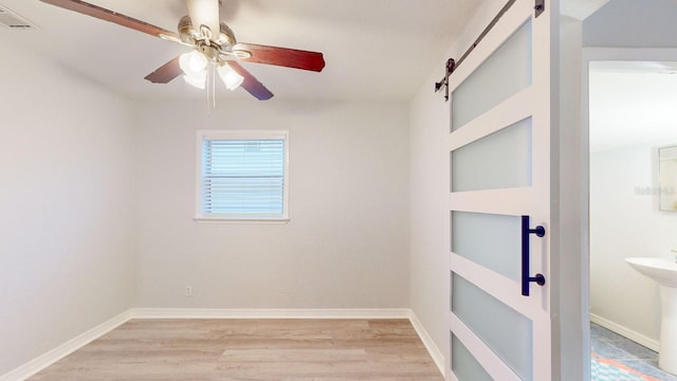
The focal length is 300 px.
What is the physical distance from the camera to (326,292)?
3346 mm

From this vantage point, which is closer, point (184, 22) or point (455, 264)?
point (184, 22)

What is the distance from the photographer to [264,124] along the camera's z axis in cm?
340

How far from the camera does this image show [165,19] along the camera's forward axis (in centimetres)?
184

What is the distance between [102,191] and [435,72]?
3.30 m

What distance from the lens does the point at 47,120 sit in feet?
7.77

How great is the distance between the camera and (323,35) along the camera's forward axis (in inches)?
79.8

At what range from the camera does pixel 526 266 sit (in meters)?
1.12

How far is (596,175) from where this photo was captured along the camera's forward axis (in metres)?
3.20

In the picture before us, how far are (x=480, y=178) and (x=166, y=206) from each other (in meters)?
3.20

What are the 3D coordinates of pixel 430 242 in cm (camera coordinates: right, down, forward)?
(81, 46, 265)

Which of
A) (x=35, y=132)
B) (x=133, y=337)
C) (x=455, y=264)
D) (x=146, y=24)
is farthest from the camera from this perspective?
(x=133, y=337)

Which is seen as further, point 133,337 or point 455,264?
point 133,337

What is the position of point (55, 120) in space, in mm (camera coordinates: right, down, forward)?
(-2297, -571, 2441)

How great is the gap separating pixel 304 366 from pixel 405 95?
107 inches

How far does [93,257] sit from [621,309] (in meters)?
5.07

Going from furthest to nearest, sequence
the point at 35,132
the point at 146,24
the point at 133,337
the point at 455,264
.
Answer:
the point at 133,337
the point at 35,132
the point at 455,264
the point at 146,24

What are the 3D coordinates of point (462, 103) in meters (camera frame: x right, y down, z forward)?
(0.76, -0.54, 1.85)

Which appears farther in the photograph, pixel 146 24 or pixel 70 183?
pixel 70 183

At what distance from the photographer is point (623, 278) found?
2926 millimetres

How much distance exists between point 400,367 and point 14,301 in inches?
113

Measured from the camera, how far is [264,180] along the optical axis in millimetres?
3439

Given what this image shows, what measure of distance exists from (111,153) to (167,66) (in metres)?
1.75
